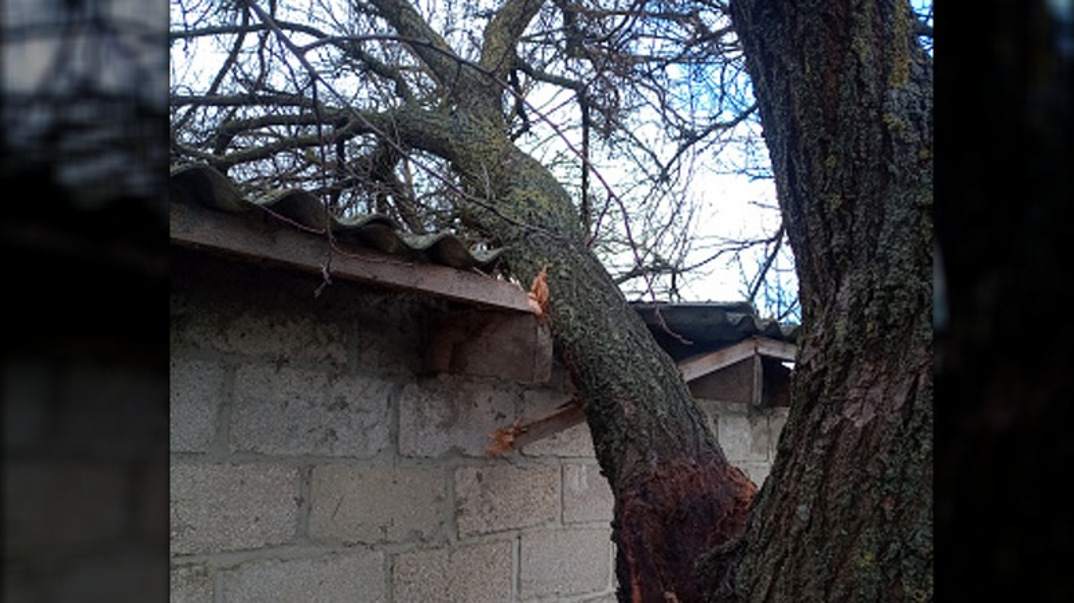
The distance between the lens and the concrete block at column 309, row 412 is 10.7ft.
Along the camera's viewing axis, the wooden beam at column 343, row 265 is 9.7ft out.
In camera coordinates, the point at column 197, row 466 has a depth of 9.9ft.
From where the picture was taken, the point at column 891, row 87 is about 8.0ft away.
